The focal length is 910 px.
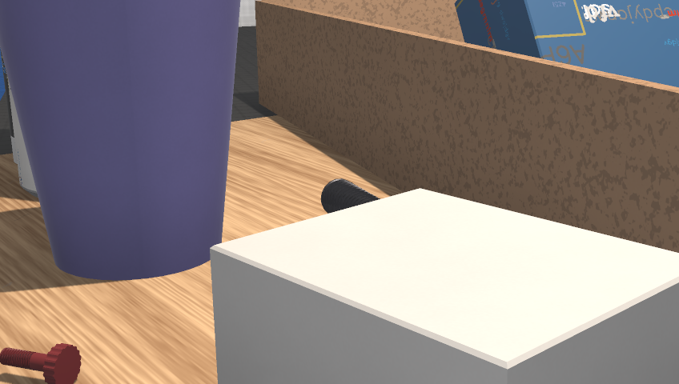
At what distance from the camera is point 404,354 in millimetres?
175

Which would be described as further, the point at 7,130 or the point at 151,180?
the point at 7,130

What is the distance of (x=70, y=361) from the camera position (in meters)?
0.249

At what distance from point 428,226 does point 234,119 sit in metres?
0.405

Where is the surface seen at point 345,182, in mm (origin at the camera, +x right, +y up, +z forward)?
(2, 4, 364)

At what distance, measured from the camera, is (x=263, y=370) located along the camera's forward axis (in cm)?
21.3

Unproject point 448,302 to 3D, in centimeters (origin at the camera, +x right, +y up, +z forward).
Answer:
(2.2, -2.2, 18.3)

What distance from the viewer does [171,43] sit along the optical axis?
303mm

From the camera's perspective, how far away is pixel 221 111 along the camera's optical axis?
33.1 cm

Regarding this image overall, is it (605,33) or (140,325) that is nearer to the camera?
(140,325)

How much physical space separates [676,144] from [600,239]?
0.160 ft

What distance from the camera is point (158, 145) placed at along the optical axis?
313mm

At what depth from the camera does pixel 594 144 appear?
0.285 metres

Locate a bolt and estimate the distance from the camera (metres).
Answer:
(52, 364), 0.244 metres

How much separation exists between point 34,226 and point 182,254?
96 millimetres

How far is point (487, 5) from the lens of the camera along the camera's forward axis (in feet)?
1.405

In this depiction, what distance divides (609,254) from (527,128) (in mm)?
119

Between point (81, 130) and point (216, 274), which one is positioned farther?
point (81, 130)
